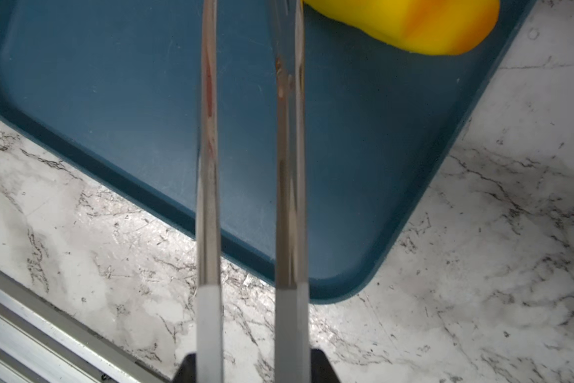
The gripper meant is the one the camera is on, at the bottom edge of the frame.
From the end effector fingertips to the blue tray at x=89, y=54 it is 7.7 inches.
